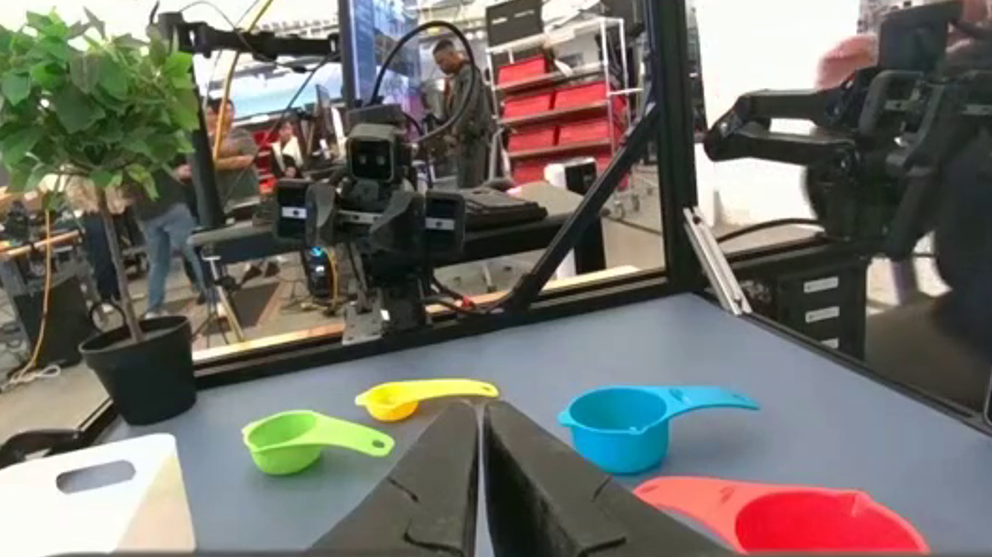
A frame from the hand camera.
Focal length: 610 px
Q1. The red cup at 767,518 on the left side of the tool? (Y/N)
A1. N

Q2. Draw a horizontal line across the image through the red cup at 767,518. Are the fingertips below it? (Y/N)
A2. N

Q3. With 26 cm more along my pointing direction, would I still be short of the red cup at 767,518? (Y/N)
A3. N

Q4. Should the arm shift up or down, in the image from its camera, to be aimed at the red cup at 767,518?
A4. down

